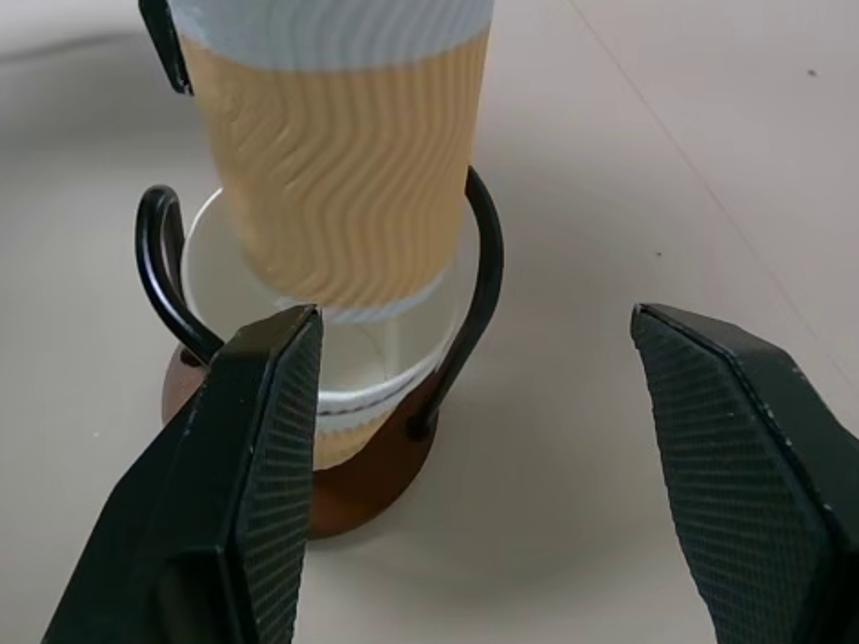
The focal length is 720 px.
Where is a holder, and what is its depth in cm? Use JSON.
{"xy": [359, 488], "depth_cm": 26.1}
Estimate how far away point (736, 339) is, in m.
0.082
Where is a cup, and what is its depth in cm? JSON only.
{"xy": [333, 57], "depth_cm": 12.9}
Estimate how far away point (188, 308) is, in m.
0.171
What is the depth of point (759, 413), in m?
0.070
